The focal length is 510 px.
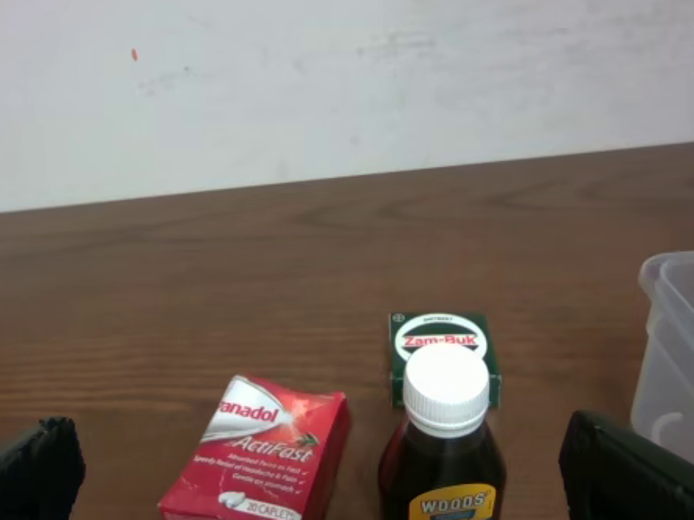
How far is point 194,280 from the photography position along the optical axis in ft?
1.49

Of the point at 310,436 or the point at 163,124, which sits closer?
the point at 310,436

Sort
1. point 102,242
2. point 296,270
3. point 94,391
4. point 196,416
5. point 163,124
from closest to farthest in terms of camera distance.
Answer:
point 196,416, point 94,391, point 296,270, point 102,242, point 163,124

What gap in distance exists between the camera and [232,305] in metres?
0.42

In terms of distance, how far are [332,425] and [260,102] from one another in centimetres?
40.7

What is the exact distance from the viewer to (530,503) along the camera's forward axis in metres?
0.26

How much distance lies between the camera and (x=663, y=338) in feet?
0.79

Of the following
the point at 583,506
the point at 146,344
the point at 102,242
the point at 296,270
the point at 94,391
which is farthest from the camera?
the point at 102,242

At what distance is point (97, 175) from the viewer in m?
0.60

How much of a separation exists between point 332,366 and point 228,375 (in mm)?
72

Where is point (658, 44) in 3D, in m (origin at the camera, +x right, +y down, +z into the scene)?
(0.324, -0.225, 0.551)

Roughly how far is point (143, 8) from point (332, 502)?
0.50 metres

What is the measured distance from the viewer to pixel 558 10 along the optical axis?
52.8 cm

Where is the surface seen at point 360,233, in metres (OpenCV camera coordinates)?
(0.012, -0.026, 0.501)

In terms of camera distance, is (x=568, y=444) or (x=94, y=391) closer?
(x=568, y=444)

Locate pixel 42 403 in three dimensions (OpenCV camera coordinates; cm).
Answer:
(-21.2, 10.1, 33.7)

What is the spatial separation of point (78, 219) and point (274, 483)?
47.8cm

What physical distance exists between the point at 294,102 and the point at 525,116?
0.26 m

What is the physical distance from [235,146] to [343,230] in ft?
0.60

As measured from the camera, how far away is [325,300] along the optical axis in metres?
0.41

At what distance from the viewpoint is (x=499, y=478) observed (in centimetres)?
20.3

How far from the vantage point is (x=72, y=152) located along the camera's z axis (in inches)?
22.86

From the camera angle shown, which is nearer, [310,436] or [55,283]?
[310,436]
